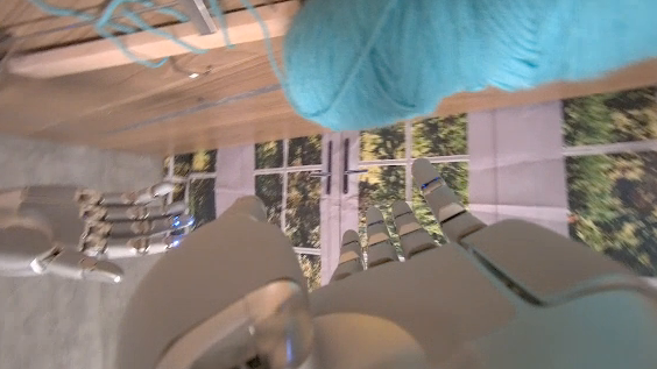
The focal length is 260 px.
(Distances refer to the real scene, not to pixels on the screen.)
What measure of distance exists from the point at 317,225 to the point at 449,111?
0.378m

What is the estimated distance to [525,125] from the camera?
477mm

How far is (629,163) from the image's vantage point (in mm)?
408

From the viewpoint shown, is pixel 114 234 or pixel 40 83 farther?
pixel 40 83

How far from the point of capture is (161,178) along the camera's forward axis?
985mm

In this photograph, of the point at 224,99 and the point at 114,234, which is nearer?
the point at 114,234

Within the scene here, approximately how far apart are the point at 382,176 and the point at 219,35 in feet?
1.332

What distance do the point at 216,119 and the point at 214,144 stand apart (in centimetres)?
26.1

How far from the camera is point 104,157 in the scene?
33.26 inches

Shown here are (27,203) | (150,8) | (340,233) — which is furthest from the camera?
(340,233)

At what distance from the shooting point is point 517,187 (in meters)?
0.471

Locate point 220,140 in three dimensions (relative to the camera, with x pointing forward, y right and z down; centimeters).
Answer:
(74.6, -30.3, -11.3)

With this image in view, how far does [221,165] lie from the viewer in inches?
33.05

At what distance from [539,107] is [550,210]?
0.172 metres

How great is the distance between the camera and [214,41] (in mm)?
292

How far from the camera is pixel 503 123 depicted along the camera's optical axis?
0.492 metres

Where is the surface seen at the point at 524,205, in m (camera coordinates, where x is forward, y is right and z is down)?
(0.464, 0.359, 0.036)

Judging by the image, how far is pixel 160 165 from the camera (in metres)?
0.988

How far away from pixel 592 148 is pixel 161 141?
98.3 centimetres

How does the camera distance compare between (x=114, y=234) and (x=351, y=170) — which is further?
(x=351, y=170)

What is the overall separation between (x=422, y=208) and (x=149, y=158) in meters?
0.951

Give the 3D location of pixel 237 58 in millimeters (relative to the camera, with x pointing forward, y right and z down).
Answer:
(336, -115, -145)

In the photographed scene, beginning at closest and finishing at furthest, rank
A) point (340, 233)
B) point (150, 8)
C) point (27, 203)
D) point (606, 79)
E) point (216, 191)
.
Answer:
point (150, 8) → point (27, 203) → point (606, 79) → point (340, 233) → point (216, 191)
